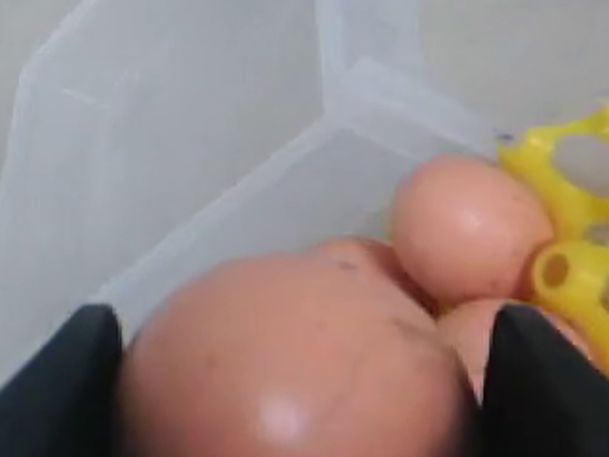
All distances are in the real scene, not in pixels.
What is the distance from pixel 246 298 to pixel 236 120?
0.415 meters

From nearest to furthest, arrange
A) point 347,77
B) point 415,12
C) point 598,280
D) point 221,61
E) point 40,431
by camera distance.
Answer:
point 40,431
point 598,280
point 347,77
point 415,12
point 221,61

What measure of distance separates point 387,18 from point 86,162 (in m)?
0.332

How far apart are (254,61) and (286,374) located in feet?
1.423

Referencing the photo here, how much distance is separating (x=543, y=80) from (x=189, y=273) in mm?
166

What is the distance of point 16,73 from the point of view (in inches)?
34.98

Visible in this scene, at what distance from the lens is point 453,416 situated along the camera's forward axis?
107 mm

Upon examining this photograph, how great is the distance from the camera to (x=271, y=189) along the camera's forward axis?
0.350 m

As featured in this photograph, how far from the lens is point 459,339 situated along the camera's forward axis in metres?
0.247

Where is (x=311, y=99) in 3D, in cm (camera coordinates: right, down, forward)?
(0.3, -6.3, 46.0)

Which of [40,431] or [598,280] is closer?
[40,431]

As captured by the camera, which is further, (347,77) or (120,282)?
(120,282)

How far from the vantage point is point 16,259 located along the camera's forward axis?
1.996ft

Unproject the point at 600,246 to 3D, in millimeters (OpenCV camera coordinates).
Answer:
(81, 5, 259)

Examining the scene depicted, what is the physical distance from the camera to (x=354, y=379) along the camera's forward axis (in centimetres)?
10.1

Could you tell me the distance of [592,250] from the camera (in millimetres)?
258

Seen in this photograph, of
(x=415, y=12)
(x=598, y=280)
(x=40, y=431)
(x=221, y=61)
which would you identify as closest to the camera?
(x=40, y=431)

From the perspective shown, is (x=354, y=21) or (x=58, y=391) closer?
(x=58, y=391)

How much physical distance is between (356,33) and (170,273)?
13.1 cm

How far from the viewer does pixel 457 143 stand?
0.333 meters

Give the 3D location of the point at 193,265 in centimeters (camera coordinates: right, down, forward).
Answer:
(-4.7, 1.5, 39.8)

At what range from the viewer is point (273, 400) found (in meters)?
0.099
